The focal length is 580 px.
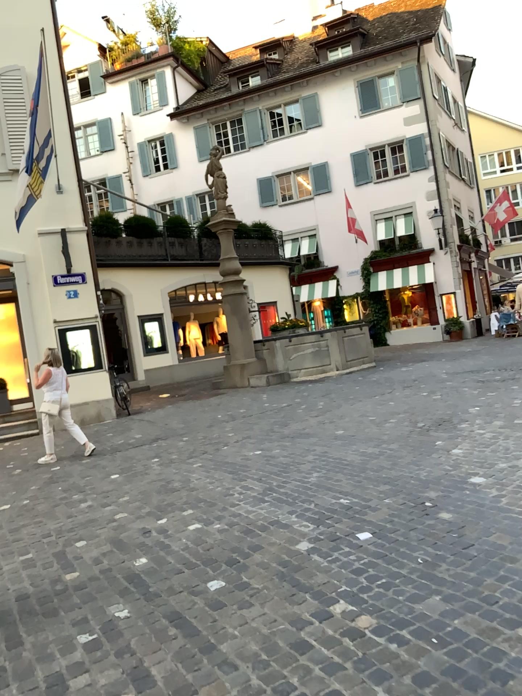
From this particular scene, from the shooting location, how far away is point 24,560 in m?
3.85

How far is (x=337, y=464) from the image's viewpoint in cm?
497

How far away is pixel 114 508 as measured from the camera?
4.72 m

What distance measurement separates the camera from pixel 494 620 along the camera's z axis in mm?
2428

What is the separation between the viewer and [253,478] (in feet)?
16.2

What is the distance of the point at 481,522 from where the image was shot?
135 inches

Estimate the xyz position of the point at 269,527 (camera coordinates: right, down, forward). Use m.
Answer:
(0.06, 1.23, 3.81)

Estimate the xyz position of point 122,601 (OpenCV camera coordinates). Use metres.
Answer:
(-0.73, 1.38, 3.06)

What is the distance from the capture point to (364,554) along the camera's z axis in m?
3.21

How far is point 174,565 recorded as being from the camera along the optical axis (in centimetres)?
342

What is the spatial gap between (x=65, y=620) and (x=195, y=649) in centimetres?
83

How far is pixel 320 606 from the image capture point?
273cm

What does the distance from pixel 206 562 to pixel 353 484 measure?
4.84 ft

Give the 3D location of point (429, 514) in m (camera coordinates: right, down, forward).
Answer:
(1.08, 1.10, 3.67)
